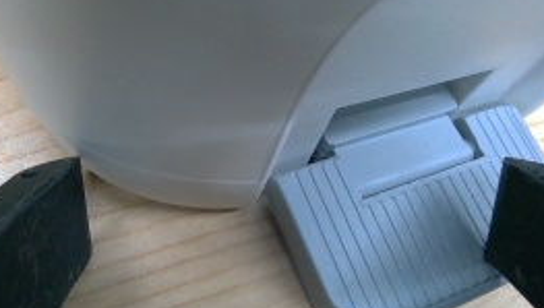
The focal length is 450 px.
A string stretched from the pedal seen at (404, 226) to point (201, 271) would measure 1.8 inches.
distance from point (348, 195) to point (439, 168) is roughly 0.8 inches
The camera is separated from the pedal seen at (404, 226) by 3.8 inches.
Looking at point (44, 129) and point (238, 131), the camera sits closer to point (238, 131).
